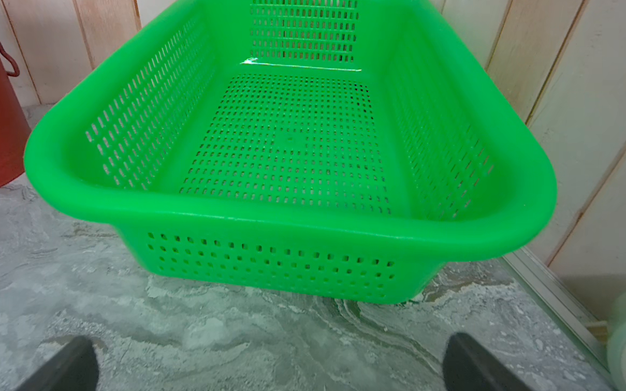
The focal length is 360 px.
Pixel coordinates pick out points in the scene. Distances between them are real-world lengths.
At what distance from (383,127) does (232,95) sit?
17.3 centimetres

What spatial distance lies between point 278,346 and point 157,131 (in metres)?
0.182

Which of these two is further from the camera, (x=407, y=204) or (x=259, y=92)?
(x=259, y=92)

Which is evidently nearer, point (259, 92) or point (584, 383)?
point (584, 383)

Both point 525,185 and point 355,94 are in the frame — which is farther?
point 355,94

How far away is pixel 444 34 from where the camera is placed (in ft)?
1.008

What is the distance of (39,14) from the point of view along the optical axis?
35.8cm

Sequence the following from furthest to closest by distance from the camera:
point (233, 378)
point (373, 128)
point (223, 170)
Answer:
point (373, 128)
point (223, 170)
point (233, 378)

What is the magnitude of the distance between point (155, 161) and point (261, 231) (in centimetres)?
16.6

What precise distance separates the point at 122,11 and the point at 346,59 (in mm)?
281

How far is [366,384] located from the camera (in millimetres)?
206

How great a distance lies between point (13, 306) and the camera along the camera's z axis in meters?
0.216

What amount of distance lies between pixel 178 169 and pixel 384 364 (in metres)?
0.207

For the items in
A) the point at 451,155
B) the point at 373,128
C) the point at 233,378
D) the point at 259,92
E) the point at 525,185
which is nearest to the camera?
the point at 525,185

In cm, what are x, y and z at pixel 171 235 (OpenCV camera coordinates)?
(-7.7, 2.0, 19.0)

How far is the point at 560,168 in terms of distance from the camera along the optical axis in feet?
1.003

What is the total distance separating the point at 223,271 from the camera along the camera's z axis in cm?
21.8

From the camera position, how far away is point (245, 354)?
0.211 m

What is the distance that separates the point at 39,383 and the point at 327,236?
0.348 feet

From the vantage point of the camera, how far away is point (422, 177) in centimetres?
28.0

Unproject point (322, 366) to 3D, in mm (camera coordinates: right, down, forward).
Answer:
(3, 86, 210)

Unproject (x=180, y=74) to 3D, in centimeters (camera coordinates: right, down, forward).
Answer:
(-12.9, -10.9, 32.6)

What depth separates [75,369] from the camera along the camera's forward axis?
0.277ft
